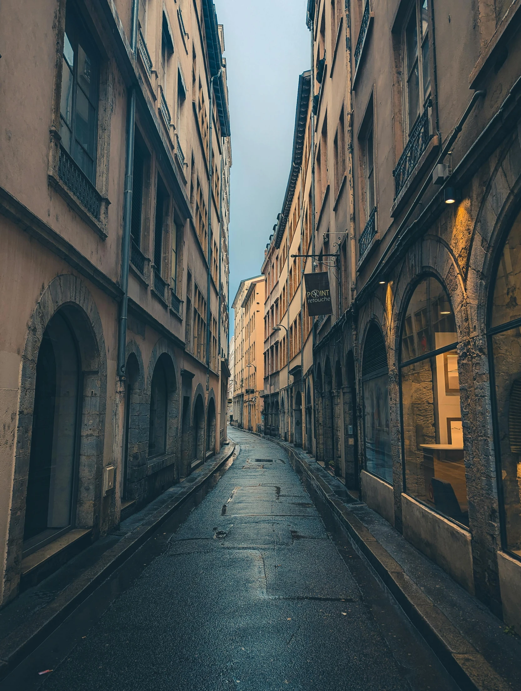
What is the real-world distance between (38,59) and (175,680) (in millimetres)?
6237

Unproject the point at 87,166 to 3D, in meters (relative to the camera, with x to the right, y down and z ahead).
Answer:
(-2.66, -2.76, 8.20)

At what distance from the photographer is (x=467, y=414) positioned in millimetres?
5809

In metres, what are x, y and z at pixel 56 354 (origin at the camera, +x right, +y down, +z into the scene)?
(-2.90, 0.12, 7.60)

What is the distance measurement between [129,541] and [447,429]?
15.8 feet

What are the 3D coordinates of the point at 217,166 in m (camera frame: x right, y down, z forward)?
(-2.32, -9.63, 28.75)

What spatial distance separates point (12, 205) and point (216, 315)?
80.1 ft

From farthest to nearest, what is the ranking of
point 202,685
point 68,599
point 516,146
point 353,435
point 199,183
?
1. point 199,183
2. point 353,435
3. point 68,599
4. point 516,146
5. point 202,685

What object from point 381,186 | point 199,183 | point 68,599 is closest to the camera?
point 68,599

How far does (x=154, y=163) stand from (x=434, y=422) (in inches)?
344

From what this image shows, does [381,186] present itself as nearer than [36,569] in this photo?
No

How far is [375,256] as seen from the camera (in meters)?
10.9

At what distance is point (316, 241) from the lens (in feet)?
74.2

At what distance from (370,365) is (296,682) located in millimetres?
8233

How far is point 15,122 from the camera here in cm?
535

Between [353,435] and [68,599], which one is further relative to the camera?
[353,435]

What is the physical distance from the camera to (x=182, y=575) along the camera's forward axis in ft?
21.6

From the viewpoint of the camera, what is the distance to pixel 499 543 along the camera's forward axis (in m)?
5.01

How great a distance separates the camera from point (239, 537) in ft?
27.9

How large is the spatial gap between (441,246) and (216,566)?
494cm

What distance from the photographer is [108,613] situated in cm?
538

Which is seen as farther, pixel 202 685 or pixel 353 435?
pixel 353 435

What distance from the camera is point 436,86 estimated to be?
6922mm
